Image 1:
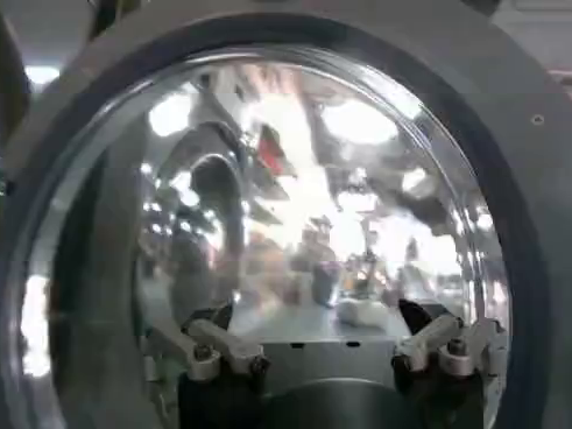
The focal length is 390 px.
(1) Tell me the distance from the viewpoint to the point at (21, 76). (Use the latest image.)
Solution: 40cm
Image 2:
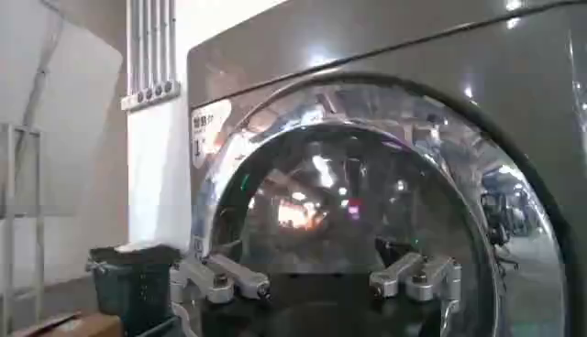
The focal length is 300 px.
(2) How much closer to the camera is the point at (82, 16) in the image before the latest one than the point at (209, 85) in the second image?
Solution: 11cm
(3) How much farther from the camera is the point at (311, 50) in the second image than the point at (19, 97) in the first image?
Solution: 10cm
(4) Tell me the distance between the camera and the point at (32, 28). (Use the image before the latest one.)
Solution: 40cm
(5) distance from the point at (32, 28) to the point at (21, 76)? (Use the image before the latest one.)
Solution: 5cm
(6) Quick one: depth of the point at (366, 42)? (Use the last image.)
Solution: 46cm
